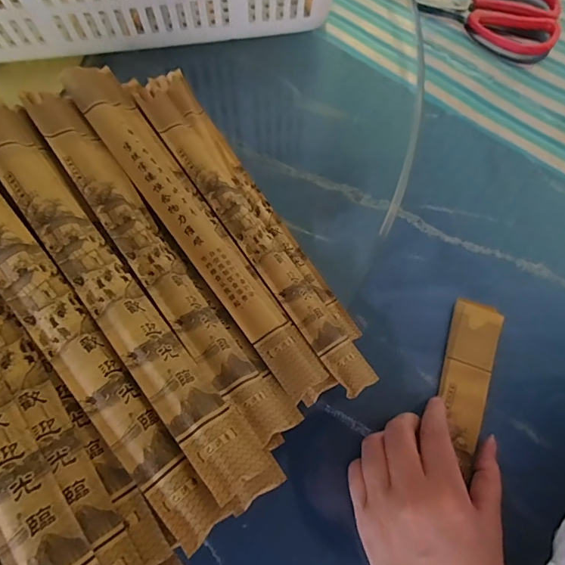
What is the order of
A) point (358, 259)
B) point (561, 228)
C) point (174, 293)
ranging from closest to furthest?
point (174, 293) → point (561, 228) → point (358, 259)

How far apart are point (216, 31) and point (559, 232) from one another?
347 millimetres

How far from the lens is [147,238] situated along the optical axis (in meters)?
0.253

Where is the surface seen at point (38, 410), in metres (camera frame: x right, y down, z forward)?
(-0.105, 0.055, 0.191)

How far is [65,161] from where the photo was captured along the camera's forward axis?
0.870 feet

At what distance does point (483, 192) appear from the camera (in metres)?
0.396

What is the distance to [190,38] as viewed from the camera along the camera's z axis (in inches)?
15.33

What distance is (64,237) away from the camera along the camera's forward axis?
0.744ft

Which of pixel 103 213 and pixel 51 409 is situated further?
pixel 103 213

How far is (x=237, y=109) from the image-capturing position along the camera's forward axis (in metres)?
0.480

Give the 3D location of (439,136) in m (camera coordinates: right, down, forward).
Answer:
(0.146, -0.137, 0.416)

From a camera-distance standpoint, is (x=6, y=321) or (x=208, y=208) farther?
(x=208, y=208)

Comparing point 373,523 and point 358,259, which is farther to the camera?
point 358,259

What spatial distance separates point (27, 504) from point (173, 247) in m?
0.149

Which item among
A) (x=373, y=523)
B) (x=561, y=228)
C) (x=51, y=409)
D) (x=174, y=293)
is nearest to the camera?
(x=51, y=409)

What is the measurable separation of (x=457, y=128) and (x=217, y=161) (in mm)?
241

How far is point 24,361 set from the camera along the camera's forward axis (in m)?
0.200

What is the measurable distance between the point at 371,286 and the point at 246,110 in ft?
0.931

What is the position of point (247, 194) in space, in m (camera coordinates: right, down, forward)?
(-0.027, -0.068, 0.339)

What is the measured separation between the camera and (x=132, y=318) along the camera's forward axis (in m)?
0.213

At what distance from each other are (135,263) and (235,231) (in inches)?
2.90

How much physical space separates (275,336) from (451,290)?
0.353m

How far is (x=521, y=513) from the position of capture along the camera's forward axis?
0.321 m
